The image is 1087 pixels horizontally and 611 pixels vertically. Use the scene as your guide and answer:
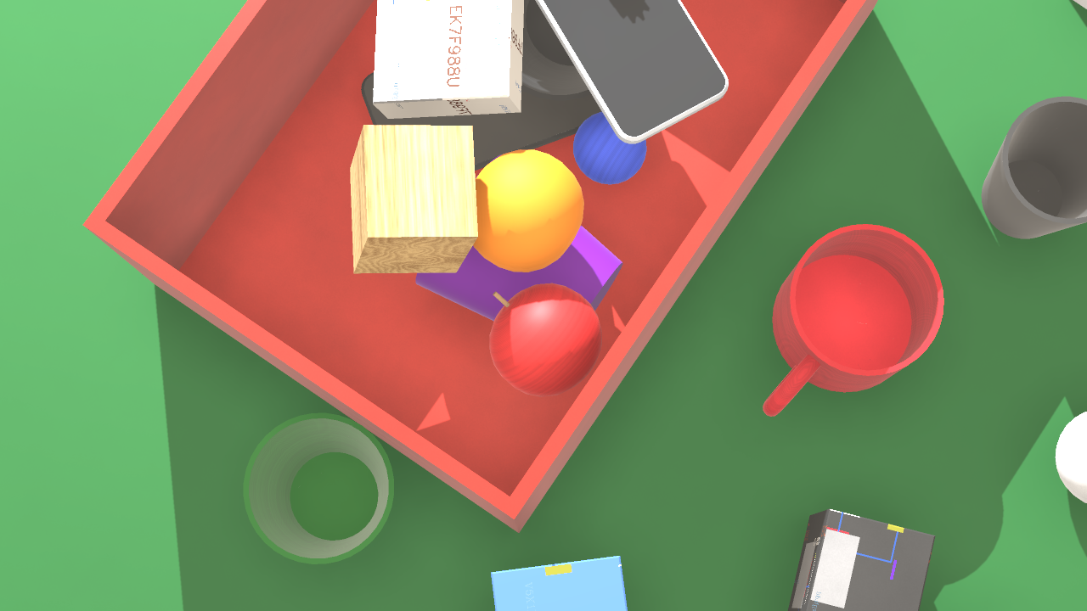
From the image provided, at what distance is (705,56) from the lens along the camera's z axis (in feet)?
3.224

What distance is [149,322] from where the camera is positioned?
1.077 m

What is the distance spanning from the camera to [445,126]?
92.7cm

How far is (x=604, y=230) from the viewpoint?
3.553 feet

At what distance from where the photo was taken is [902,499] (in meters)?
1.060

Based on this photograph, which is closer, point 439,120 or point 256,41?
point 256,41

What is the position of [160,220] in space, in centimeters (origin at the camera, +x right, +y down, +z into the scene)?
(-20.7, -4.6, 99.1)

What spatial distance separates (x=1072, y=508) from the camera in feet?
3.476

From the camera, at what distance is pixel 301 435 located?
39.97 inches

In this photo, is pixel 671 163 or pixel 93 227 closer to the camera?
pixel 93 227

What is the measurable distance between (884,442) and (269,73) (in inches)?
16.13

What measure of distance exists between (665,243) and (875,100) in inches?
6.08

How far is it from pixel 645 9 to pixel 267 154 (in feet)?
0.829

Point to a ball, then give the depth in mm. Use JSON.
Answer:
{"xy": [605, 152], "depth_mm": 1049}

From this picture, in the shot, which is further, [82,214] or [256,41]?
[82,214]

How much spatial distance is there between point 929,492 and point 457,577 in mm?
277

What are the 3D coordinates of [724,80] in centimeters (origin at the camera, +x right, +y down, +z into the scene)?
(9.7, -12.1, 98.1)

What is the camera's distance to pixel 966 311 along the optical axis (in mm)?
1078

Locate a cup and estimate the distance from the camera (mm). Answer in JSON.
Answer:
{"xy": [318, 488], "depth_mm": 1057}
